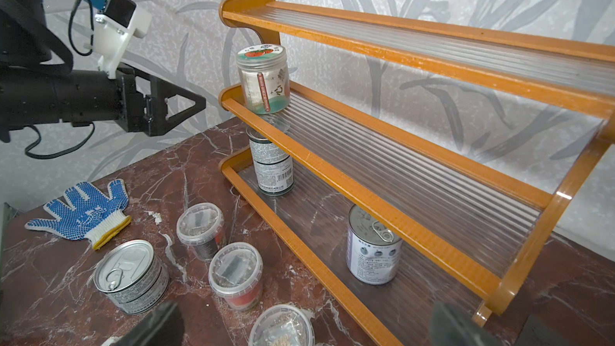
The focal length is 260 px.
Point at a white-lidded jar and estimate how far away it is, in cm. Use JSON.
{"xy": [263, 59], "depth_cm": 40.9}
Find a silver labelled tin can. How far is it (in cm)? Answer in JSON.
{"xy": [374, 244], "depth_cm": 31.7}
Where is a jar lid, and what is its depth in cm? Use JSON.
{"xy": [234, 273], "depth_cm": 34.4}
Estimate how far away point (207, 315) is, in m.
0.365
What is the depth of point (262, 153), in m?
0.446
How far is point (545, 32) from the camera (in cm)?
36.6
